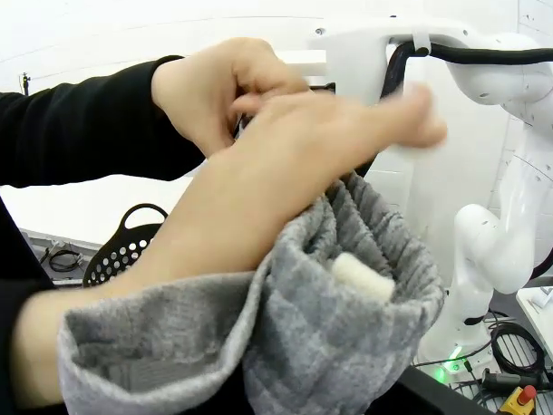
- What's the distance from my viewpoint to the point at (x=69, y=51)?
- 156cm
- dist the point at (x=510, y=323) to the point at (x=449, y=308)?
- 40cm
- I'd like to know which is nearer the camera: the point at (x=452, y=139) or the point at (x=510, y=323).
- The point at (x=510, y=323)
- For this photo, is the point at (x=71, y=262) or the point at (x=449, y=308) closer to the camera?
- The point at (x=449, y=308)
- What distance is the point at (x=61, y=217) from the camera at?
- 105cm
